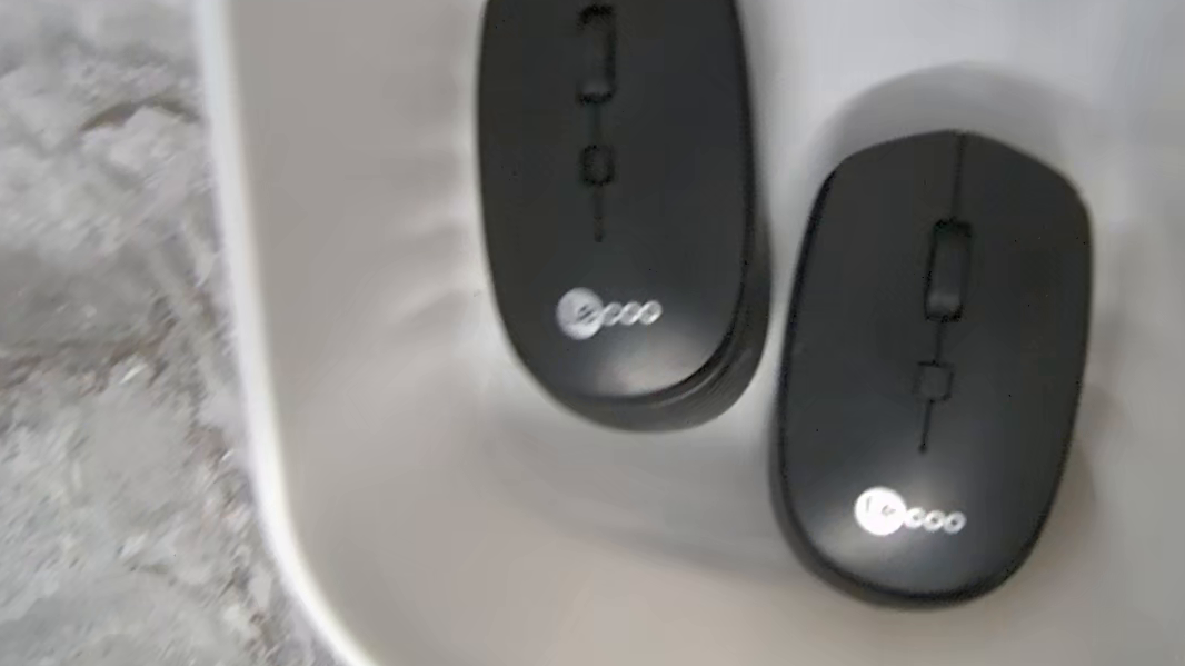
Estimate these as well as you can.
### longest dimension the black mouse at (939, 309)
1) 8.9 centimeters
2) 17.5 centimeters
1)

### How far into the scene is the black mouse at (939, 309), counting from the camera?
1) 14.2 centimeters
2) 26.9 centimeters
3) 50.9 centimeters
1)

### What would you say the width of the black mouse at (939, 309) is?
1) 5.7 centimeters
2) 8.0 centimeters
1)

